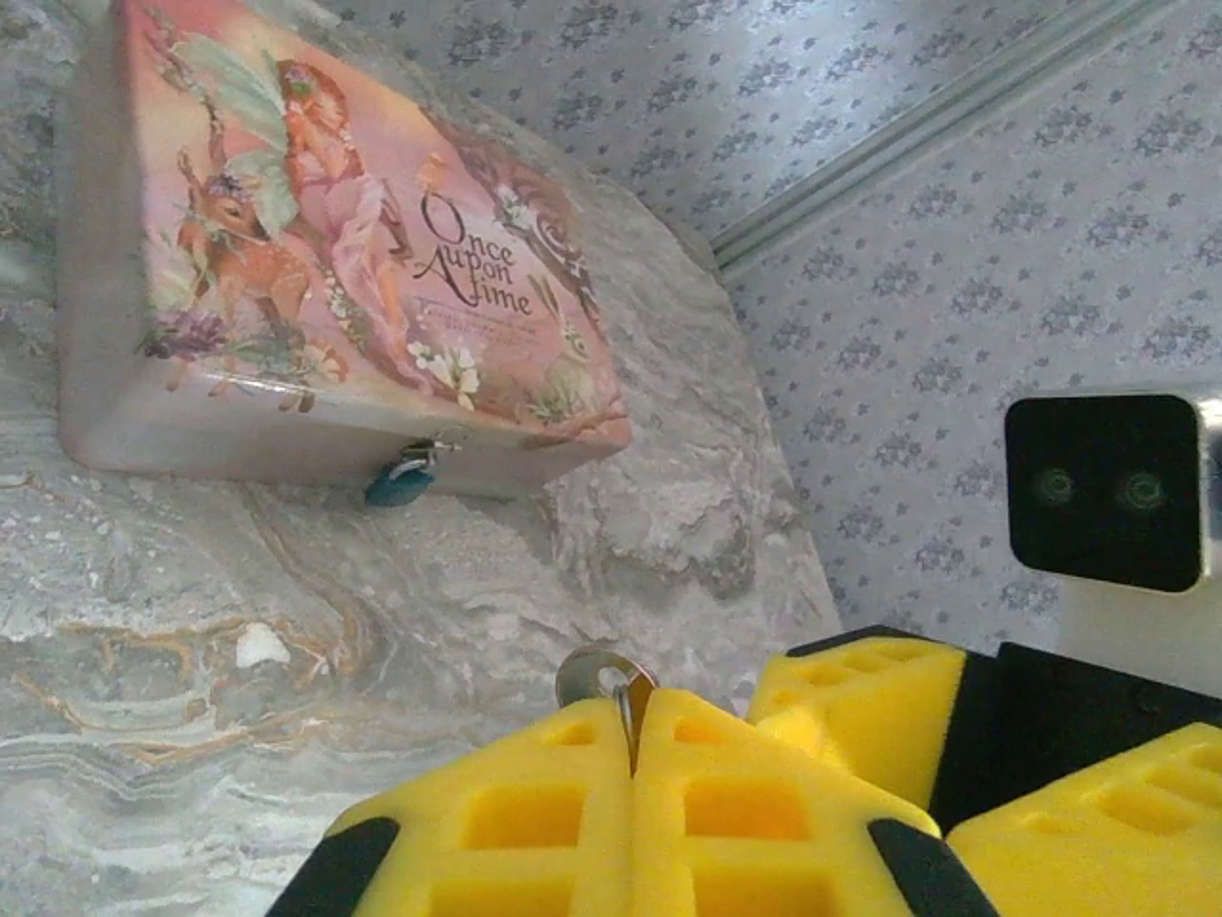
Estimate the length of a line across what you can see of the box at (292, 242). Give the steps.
Actual span ≈ 24.8 cm
Endpoints: (58, 229), (582, 259)
Span in the image = √((582 − 58)² + (259 − 229)²) = 525 px
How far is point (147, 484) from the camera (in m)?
0.289
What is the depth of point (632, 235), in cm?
71.8
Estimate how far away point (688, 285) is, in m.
0.777
